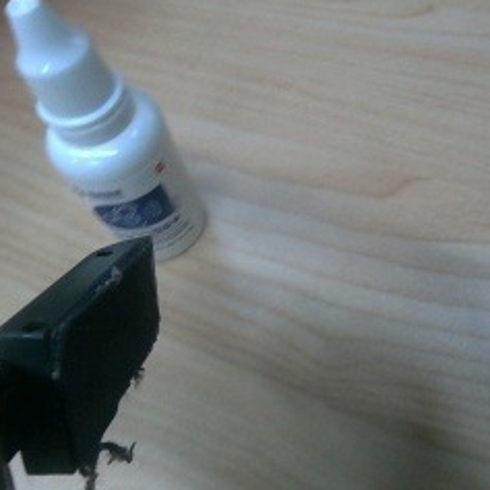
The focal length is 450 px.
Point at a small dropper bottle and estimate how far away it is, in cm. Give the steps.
Location: (112, 158)
Edges: (52, 165), (138, 90)
Span in the image = sqrt((138 - 52)^2 + (165 - 90)^2) = 114 px
Real span ≈ 2.8 cm
Depth = focal length * real span / span in the image = 450 * 2.8 / 114 = 11.1 cm
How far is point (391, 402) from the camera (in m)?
0.127
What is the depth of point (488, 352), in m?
0.132
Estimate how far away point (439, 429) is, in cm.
12.3
